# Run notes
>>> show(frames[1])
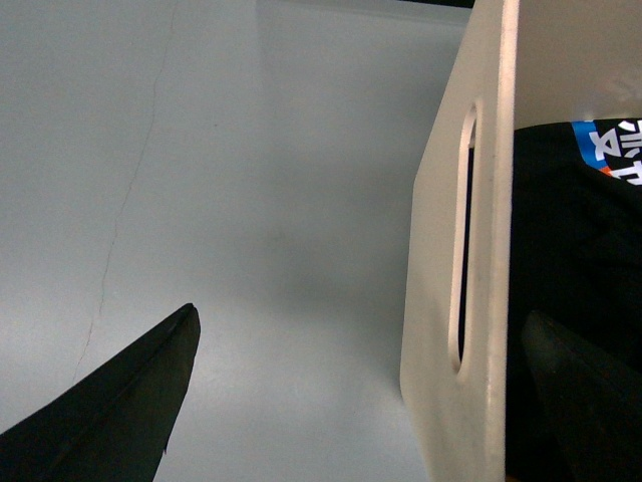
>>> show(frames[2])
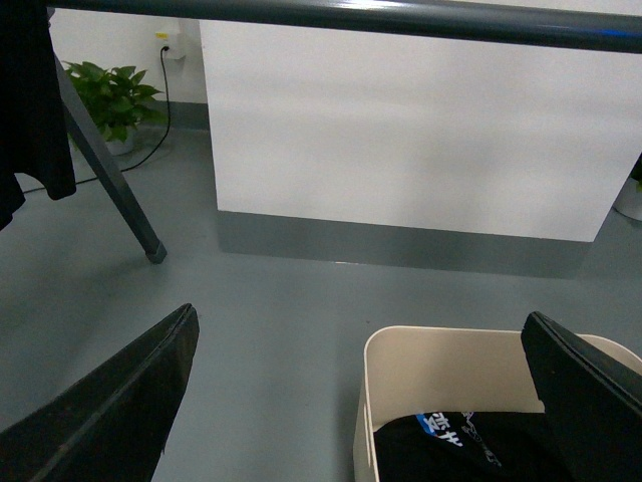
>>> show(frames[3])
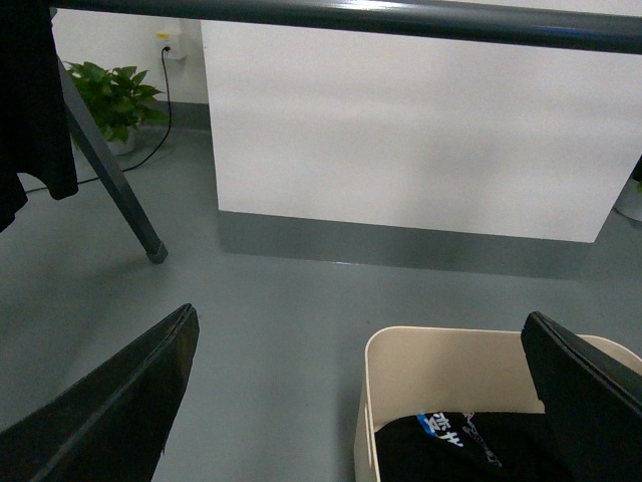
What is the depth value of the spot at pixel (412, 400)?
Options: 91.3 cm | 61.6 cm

61.6 cm

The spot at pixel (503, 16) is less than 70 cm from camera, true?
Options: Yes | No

Yes

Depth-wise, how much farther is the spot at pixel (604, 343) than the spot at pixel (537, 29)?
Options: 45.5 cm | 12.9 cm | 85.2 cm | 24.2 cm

24.2 cm

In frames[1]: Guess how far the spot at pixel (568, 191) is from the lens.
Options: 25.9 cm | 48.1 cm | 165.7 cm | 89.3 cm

25.9 cm

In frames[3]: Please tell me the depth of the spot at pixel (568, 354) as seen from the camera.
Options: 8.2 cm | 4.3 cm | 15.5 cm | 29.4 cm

8.2 cm

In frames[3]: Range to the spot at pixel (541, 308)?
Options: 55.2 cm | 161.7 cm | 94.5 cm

94.5 cm

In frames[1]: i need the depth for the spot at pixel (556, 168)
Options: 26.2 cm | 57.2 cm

26.2 cm

